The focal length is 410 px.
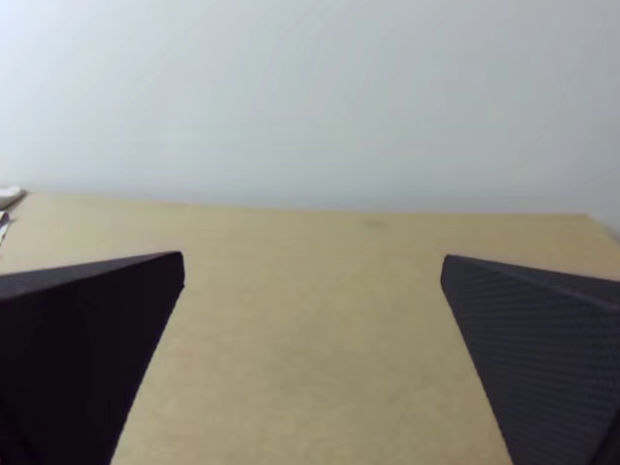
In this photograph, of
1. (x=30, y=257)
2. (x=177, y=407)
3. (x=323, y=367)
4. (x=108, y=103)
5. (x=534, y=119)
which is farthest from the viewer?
(x=108, y=103)

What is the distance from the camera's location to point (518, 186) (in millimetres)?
552

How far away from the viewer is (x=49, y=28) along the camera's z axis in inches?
22.82

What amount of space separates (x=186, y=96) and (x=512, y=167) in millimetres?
500

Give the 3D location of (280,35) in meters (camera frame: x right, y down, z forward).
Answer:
(-0.042, -0.274, 0.529)

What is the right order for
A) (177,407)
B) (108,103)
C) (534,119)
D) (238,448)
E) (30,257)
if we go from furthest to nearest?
(108,103) > (534,119) > (30,257) > (177,407) > (238,448)

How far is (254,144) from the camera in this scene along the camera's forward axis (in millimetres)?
600

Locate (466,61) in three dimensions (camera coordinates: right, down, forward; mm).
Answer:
(216, -226, 499)

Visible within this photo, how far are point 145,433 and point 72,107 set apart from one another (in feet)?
2.051

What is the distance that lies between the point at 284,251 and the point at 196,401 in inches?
9.37

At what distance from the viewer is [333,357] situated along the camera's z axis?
0.974 ft

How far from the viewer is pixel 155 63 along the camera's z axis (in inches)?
22.65

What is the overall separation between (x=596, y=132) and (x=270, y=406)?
1.880 ft

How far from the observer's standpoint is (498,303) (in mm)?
84

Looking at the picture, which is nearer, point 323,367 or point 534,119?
point 323,367

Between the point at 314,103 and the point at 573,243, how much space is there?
1.293 feet

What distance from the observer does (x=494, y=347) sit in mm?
85

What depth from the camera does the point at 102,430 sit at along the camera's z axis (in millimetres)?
70

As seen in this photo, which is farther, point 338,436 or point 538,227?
point 538,227

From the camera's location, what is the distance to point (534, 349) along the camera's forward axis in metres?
0.069

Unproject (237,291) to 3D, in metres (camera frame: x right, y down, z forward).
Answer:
(-0.068, 0.057, 0.387)

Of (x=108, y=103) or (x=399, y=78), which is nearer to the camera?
(x=399, y=78)
